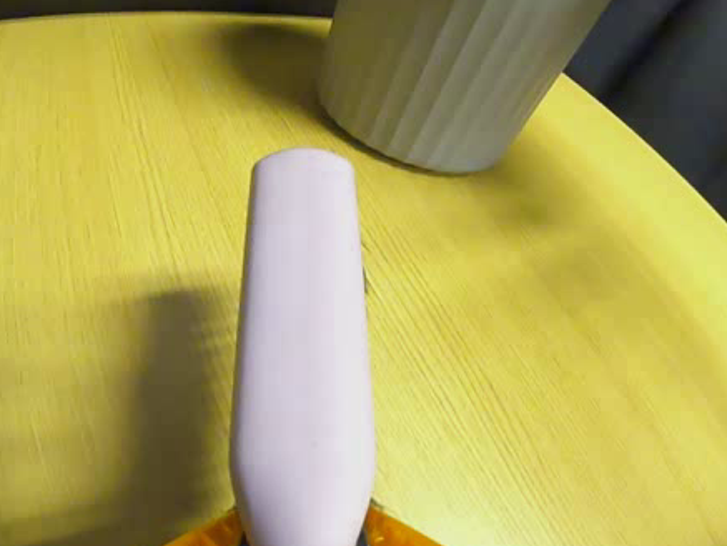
Depth-wise, which is further back, the spot at column 267, row 67 or the spot at column 716, row 222?
[A] the spot at column 267, row 67 [B] the spot at column 716, row 222
B
Checking: how far is the spot at column 265, row 232 from my camera right now?
[A] 0.073 m [B] 0.153 m
B
Is the spot at column 100, row 466 more than 0.4 m from where the picture was taken?
[A] No [B] Yes
A
distance camera the spot at column 603, row 35
[A] 0.290 m [B] 0.486 m [C] 0.814 m
C
Is the gap between the camera and the spot at column 230, row 95 smaller than 0.7 m?
[A] Yes [B] No
A
Give me the depth of the spot at column 247, row 501.
[A] 0.015 m [B] 0.029 m [C] 0.056 m [D] 0.110 m
D
